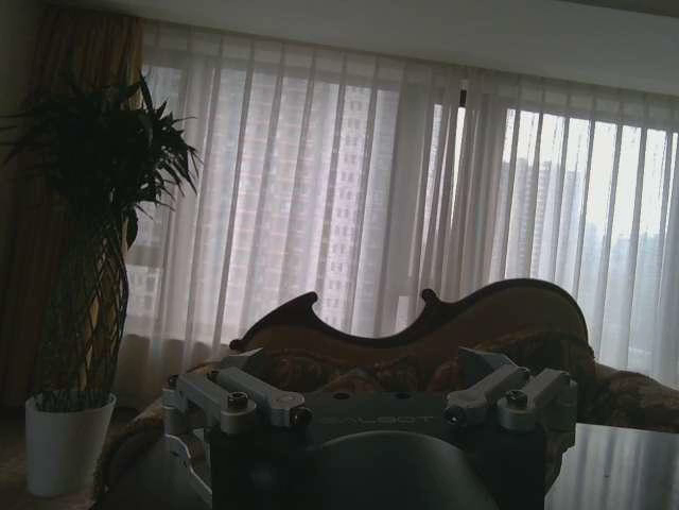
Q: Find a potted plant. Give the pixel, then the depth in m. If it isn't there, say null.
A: (70, 436), 1.64 m
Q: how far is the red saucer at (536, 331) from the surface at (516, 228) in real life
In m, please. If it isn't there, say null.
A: null
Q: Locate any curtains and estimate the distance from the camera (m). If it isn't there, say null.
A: (402, 202), 2.57 m
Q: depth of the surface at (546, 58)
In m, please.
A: 2.23
